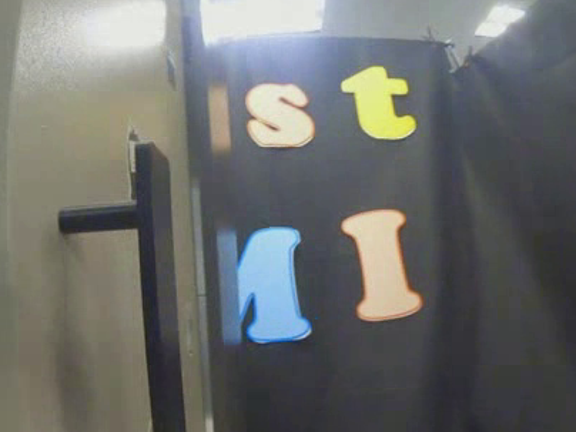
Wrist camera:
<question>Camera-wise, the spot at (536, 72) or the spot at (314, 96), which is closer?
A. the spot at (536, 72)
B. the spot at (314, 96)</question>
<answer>A</answer>
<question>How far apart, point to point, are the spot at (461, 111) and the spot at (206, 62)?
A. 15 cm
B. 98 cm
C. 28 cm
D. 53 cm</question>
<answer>B</answer>
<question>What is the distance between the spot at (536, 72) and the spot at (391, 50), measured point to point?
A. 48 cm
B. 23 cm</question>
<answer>A</answer>
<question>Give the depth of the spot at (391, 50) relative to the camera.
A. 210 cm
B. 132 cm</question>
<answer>B</answer>
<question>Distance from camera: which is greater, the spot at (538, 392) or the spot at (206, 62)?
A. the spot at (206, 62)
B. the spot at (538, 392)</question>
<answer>B</answer>
